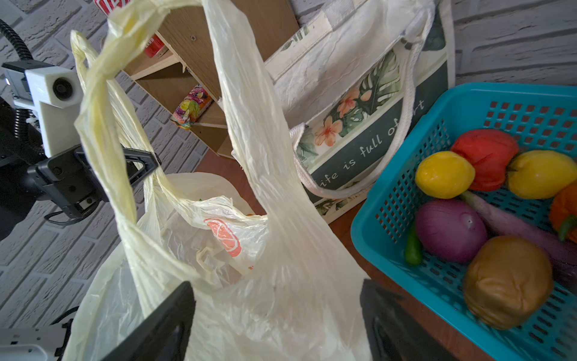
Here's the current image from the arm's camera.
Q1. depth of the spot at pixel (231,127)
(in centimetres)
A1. The spot at pixel (231,127) sits about 12 cm away.

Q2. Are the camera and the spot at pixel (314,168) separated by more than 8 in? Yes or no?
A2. Yes.

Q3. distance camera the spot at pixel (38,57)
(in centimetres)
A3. Its depth is about 51 cm.

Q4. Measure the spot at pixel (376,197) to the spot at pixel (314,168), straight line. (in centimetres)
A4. Around 9 cm, point to point.

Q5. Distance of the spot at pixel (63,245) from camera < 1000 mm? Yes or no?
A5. Yes.

